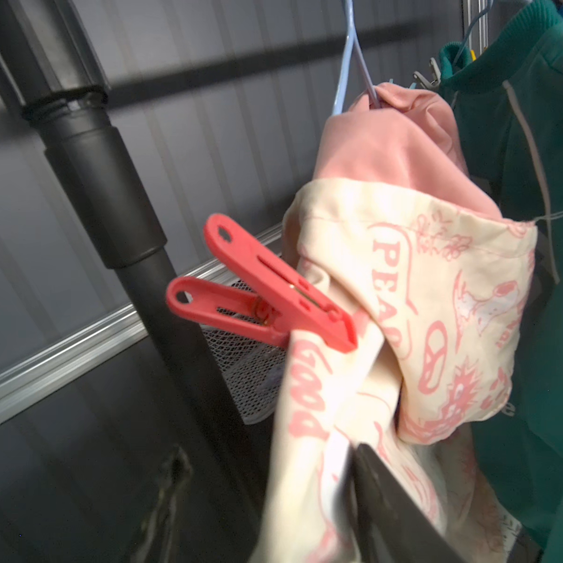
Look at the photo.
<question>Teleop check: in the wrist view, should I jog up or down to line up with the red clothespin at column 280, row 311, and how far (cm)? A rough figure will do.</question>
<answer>4 centimetres up in the wrist view.</answer>
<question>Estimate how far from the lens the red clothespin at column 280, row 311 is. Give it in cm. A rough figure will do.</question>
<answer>About 9 centimetres from the camera.</answer>
